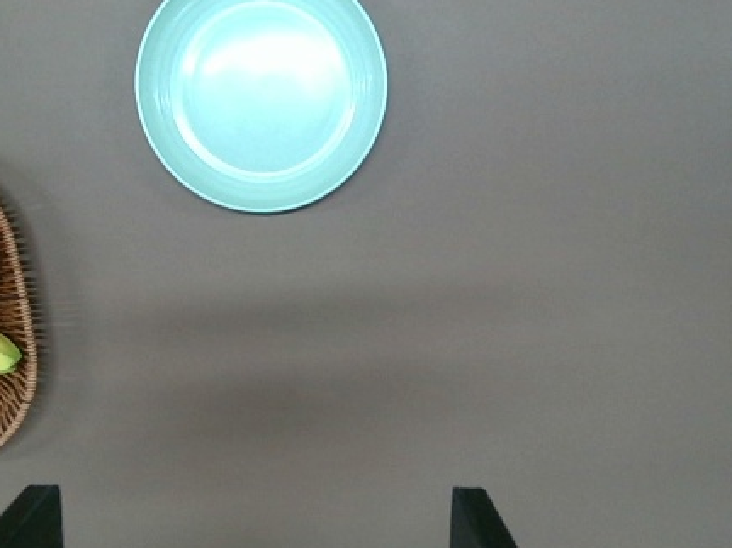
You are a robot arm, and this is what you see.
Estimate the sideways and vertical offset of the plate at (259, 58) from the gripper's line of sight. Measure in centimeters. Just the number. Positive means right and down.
-2.4, -18.5

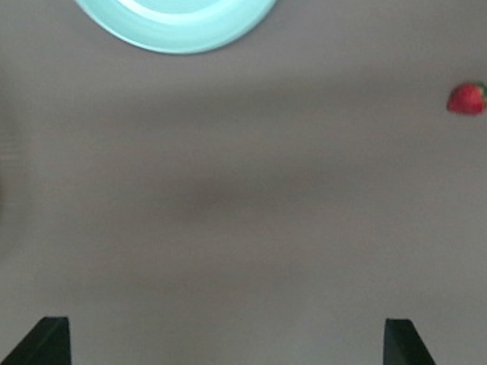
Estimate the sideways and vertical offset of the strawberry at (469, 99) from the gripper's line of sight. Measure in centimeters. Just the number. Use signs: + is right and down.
+20.1, -6.1

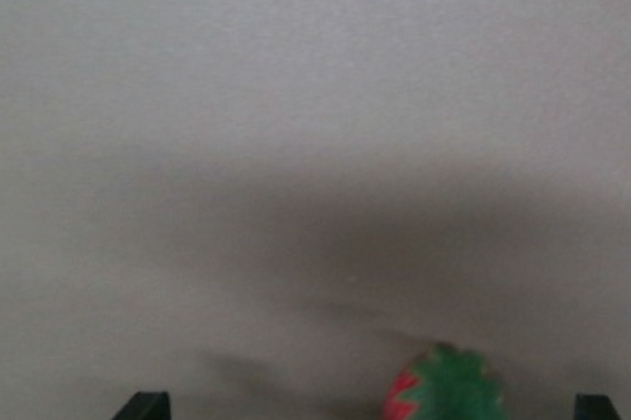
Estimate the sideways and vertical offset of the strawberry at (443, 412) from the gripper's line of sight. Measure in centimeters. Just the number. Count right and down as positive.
+1.7, +0.6

